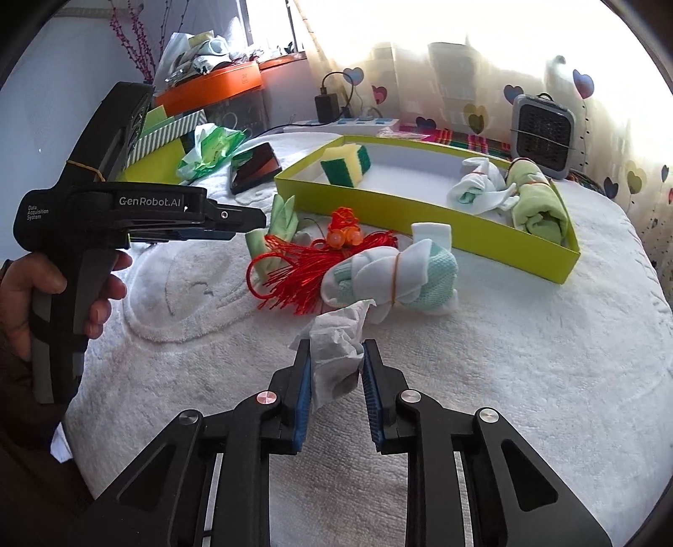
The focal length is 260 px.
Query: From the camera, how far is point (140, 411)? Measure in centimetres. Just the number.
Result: 12.2
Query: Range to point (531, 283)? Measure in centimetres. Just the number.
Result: 15.4
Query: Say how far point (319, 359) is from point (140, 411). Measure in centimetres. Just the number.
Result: 13.8
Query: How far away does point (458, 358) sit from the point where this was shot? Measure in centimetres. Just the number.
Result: 13.0
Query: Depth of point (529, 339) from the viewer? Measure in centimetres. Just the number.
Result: 12.7
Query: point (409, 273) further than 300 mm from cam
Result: nope
